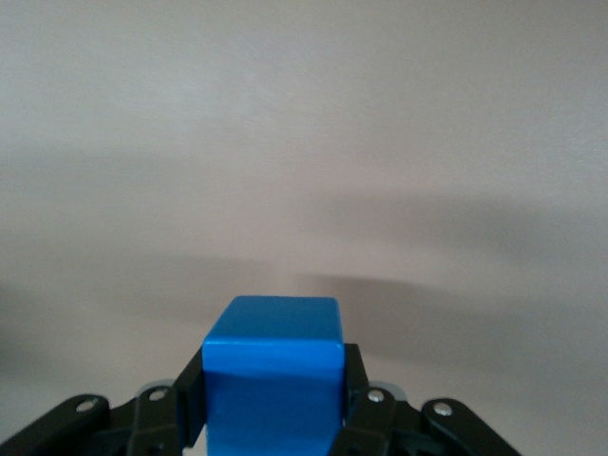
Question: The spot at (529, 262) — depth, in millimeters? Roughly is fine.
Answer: approx. 232 mm

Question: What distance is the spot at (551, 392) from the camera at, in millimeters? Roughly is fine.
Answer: approx. 249 mm

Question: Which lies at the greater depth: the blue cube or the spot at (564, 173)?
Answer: the spot at (564, 173)

